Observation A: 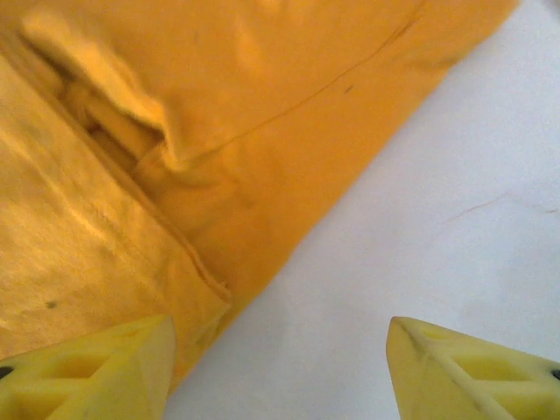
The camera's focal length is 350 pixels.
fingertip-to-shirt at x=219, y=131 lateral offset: 3.0 centimeters to the left
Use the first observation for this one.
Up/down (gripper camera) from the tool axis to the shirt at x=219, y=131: up
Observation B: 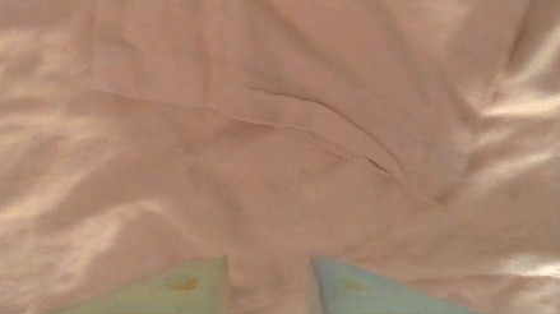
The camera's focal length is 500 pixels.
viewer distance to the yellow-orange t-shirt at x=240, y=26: 20.6 centimeters
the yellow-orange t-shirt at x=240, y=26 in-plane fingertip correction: 1.1 centimeters to the left, 0.8 centimeters up
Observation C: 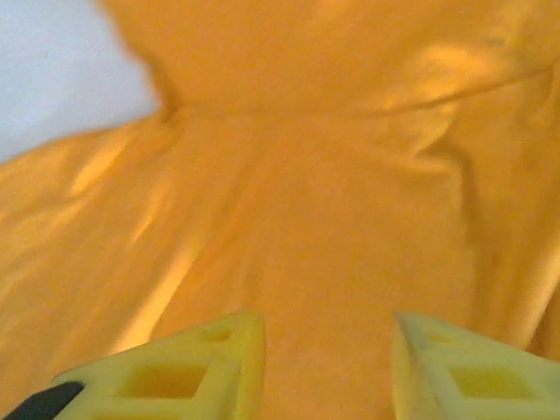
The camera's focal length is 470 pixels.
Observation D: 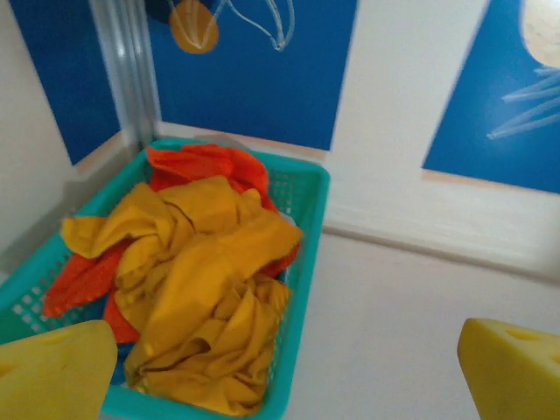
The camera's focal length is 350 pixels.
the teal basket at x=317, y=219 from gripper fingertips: 30.8 centimeters
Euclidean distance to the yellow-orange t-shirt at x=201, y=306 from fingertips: 23.7 centimeters
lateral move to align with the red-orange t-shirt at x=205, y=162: 10.2 centimeters to the left
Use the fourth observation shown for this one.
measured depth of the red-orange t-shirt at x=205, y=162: 45.4 centimeters
